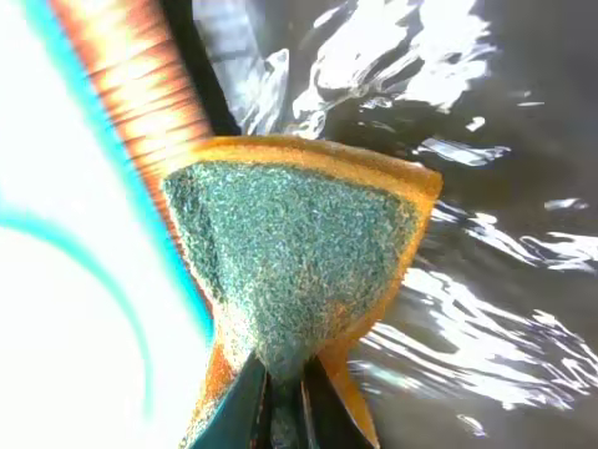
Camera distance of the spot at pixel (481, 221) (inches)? 5.9 in
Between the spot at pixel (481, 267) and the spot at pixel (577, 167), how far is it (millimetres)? 46 mm
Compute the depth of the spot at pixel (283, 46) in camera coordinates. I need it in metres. 0.150 m
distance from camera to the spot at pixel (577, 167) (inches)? 5.2 in
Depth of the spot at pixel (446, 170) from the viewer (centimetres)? 14.7 cm
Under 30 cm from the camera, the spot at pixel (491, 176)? yes
